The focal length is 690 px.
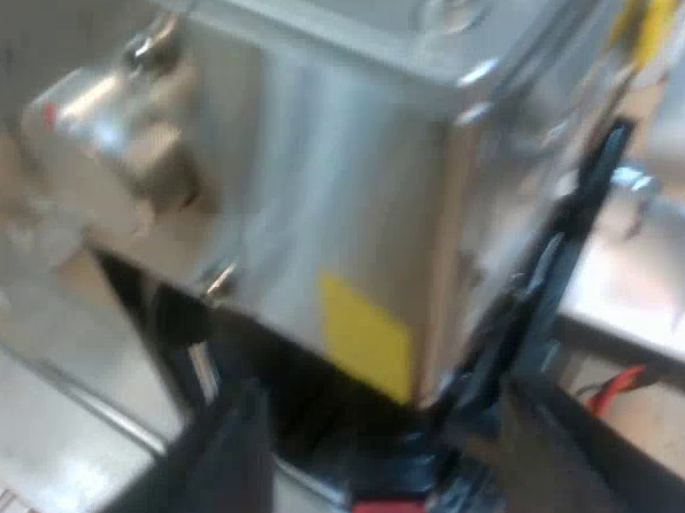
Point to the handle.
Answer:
[390, 511]

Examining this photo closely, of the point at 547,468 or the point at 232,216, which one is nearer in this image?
the point at 547,468

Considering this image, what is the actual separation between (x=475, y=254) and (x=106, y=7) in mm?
90

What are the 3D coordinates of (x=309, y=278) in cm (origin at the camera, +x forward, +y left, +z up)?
(17.2, 0.8, -0.5)

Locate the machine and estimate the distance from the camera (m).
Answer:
[328,181], 0.139 m

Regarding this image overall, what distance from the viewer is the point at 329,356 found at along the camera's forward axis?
0.20 meters

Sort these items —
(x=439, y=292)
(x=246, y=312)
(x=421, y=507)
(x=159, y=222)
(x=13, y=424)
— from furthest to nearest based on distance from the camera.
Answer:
(x=13, y=424), (x=421, y=507), (x=246, y=312), (x=159, y=222), (x=439, y=292)

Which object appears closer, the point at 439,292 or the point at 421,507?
the point at 439,292

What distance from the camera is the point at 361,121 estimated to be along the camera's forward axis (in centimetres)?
12.1

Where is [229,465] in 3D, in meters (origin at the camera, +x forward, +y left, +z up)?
(0.100, 0.016, -0.030)

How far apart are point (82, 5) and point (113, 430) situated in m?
0.27

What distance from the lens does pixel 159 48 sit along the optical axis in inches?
5.40

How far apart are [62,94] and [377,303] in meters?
0.08

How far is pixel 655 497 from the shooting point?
0.08 meters

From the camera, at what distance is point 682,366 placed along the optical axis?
0.801 ft

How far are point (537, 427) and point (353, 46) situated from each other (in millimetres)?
65

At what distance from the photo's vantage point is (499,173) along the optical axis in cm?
14.1

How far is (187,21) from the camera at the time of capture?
0.13m

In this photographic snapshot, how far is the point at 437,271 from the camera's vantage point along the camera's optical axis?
0.14 meters
